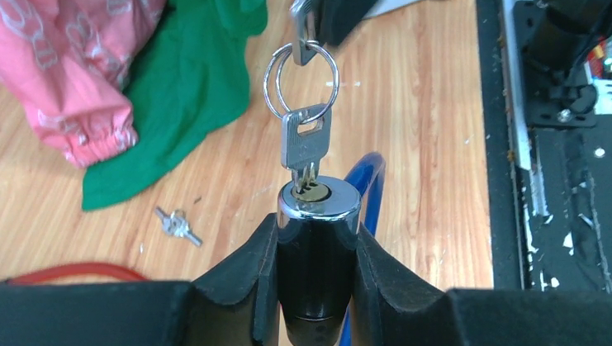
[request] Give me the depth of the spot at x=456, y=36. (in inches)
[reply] ~17.9 in.
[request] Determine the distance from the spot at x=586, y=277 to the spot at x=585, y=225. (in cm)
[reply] ~5.1 cm.
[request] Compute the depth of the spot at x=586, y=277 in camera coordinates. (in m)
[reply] ~0.303 m.
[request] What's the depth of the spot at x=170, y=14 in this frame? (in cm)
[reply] ~52.7 cm.
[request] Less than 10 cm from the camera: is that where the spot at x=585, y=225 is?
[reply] No.
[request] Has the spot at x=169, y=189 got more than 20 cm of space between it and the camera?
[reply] Yes.
